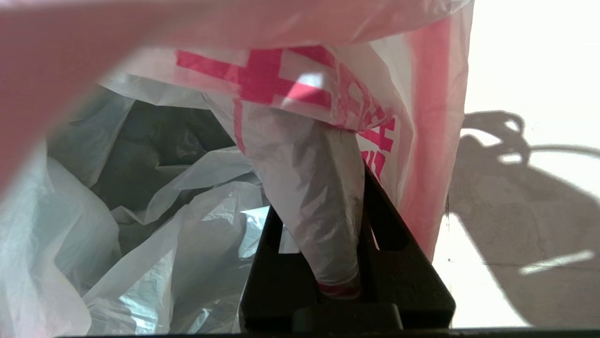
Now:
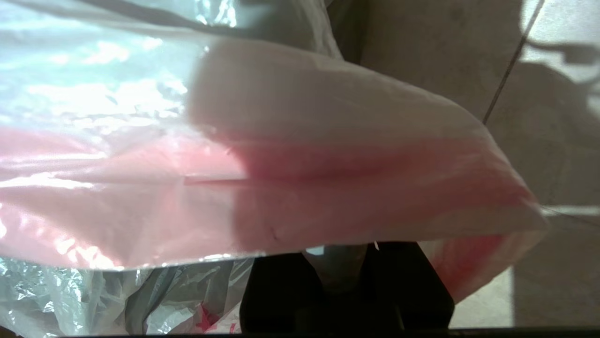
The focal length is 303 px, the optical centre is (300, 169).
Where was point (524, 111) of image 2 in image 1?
[468, 183]
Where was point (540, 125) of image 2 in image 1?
[489, 191]
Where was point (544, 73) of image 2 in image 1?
[469, 149]
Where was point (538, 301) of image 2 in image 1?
out of view
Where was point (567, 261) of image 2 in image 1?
[587, 317]
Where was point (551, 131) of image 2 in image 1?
[500, 194]
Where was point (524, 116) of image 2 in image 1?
[471, 187]
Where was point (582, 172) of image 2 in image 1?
[547, 223]
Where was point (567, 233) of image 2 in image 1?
[568, 286]
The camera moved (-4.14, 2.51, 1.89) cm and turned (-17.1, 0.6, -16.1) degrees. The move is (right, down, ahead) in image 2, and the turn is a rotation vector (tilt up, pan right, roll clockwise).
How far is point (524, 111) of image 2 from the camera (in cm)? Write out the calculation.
Match in image 1: (468, 183)
Lens distortion: small
Without the rotation = (468, 183) rotated by (17.1, -0.6, 16.1) degrees = (467, 139)
Shift in x = 467 − 524 = -57 px
Pixels from centre = 467 − 300 = 167 px
Depth = (focal length × move right − pixels from centre × move ahead) ÷ shift = (303 × (-4.14) − 167 × 1.89) ÷ (-57) = (-1254.42 − 315.63) ÷ (-57) = -1570.05 ÷ (-57) = 27.5 cm
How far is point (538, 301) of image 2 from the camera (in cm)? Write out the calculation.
Match in image 1: out of view, so can't triangulate
Depth by eye ≈ 33.3 cm
